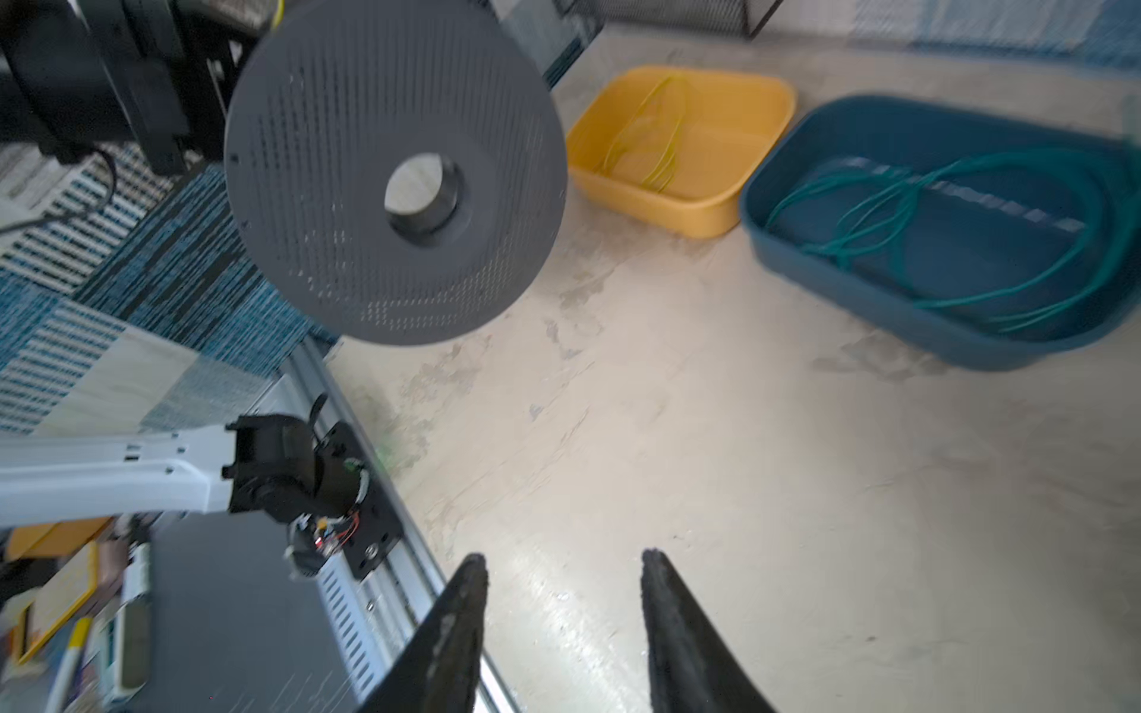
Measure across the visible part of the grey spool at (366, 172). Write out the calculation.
Real span ≈ 18.8 cm
Edge pixels: (226, 172), (566, 172)
Span in pixels = 566 − 226 = 340 px
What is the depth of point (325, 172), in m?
0.211
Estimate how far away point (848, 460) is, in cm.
30.8
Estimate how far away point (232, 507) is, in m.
0.373
